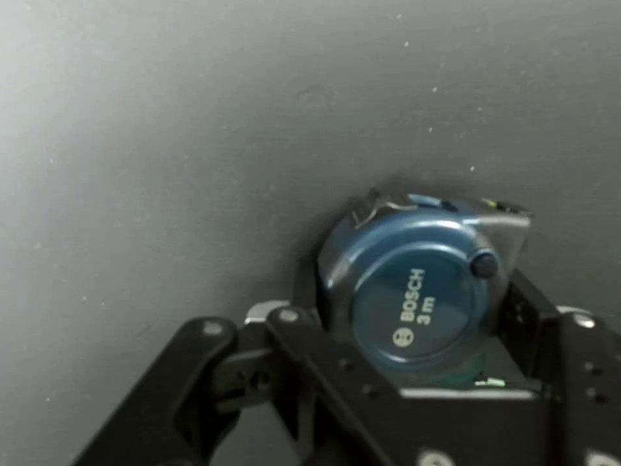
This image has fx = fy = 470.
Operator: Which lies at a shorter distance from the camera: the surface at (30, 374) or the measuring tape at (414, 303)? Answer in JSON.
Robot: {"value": "measuring tape at (414, 303)"}
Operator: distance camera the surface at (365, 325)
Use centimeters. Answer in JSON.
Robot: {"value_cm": 14.7}
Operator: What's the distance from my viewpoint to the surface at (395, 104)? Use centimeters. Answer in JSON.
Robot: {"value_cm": 16.0}
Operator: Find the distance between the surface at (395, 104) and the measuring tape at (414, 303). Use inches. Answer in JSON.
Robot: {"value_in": 2.6}
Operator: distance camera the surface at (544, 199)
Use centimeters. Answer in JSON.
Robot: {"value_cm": 18.0}
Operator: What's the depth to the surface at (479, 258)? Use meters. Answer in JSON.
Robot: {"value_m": 0.139}
